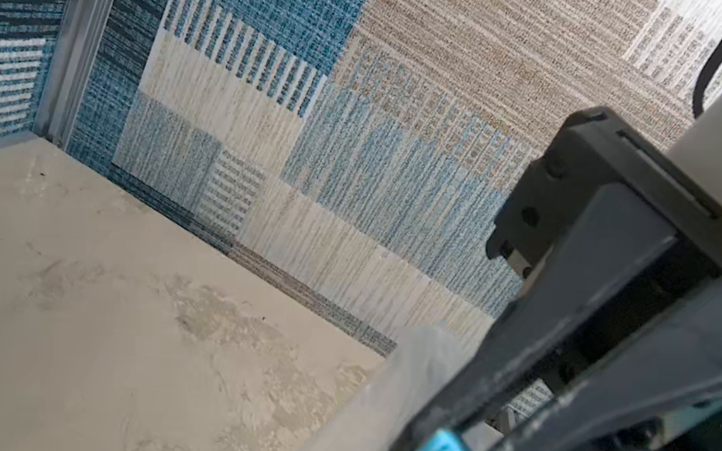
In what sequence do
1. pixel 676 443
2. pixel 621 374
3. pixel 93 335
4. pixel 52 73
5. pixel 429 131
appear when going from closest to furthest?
pixel 621 374 → pixel 676 443 → pixel 93 335 → pixel 429 131 → pixel 52 73

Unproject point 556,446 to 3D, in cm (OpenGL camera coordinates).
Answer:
(3.8, -4.1, -10.1)

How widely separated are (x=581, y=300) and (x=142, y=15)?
0.680 m

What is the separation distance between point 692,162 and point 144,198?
2.382 feet

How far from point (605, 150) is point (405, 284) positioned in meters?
0.581

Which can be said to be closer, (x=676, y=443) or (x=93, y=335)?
(x=676, y=443)

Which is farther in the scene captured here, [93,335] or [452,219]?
[452,219]

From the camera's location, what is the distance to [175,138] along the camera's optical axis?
0.705 meters

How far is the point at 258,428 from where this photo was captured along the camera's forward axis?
488mm

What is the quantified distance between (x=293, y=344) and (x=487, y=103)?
347 millimetres

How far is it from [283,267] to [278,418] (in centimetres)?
26.1

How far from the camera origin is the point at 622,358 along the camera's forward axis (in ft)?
0.349

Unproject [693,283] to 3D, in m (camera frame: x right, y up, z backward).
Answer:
(0.080, -0.013, -0.121)

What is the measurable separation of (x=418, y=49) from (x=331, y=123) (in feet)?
0.451

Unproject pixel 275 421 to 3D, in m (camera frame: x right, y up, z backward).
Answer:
(-0.082, -0.175, -0.503)

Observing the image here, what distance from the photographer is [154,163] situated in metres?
0.723

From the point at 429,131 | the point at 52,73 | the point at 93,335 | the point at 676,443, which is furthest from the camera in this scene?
the point at 52,73

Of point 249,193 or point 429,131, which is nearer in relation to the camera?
point 429,131

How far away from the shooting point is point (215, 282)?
0.622 metres

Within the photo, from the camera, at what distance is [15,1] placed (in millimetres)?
572

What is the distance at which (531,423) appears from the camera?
0.102m

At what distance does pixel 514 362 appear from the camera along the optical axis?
0.110 m

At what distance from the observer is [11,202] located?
55.0cm
